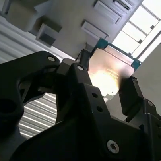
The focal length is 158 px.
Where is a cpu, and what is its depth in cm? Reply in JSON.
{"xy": [109, 69], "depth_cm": 14.3}
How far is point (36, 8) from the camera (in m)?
0.21
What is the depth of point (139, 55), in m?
0.38
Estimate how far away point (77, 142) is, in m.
0.07
